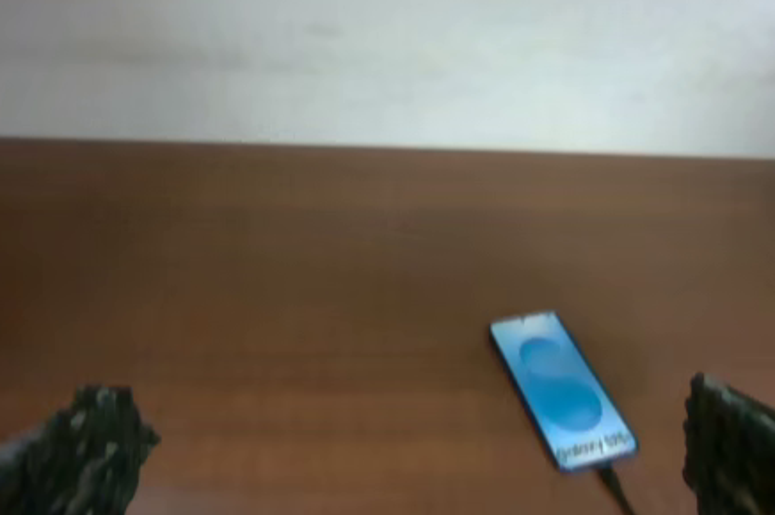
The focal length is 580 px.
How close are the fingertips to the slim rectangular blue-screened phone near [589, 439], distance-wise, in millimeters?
436 mm.

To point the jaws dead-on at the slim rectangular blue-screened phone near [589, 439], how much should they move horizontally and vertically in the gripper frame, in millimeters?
141 mm to the right, then 308 mm down.

